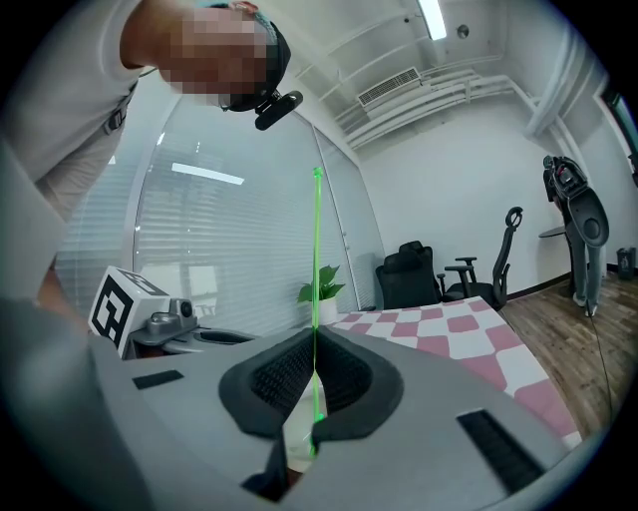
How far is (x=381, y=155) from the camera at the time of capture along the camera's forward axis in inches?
83.34

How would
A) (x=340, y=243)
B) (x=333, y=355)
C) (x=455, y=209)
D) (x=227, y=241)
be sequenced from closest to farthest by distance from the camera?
(x=333, y=355), (x=227, y=241), (x=340, y=243), (x=455, y=209)

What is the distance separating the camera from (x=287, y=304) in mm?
600

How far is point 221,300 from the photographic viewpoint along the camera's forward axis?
0.411m

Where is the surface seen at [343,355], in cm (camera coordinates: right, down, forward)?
(1.5, 6.3, 7.9)

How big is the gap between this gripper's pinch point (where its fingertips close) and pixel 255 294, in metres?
0.466

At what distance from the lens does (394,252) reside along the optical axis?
6.628 ft

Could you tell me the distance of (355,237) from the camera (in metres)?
1.263

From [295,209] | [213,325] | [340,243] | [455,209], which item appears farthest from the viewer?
[455,209]

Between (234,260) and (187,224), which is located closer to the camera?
(187,224)

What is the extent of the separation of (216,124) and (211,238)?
55.6 centimetres

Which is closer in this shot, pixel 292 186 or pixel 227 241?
pixel 227 241

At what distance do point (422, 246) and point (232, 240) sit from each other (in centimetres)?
207.8

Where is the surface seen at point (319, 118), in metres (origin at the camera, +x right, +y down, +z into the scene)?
(0.020, -1.591, 1.483)

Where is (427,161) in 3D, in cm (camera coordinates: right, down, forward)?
(156.0, -126.8, 169.3)

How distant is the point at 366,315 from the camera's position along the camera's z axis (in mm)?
510

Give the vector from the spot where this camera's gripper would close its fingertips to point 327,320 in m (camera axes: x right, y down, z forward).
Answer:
(0.042, 0.204, 0.410)

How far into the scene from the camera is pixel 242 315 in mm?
449

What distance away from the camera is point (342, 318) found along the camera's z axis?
54.2 cm

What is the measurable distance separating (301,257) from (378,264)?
113.3cm

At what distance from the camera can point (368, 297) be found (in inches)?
45.81

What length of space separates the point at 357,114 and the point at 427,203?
5.697 feet

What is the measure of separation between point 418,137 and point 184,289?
298.4cm

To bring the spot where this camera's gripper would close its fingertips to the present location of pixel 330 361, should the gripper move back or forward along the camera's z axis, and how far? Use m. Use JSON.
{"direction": "back", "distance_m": 0.021}

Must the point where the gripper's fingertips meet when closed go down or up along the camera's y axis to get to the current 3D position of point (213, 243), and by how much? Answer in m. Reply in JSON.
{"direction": "up", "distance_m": 0.076}

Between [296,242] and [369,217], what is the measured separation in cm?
131.8

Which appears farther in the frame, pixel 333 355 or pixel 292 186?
pixel 292 186
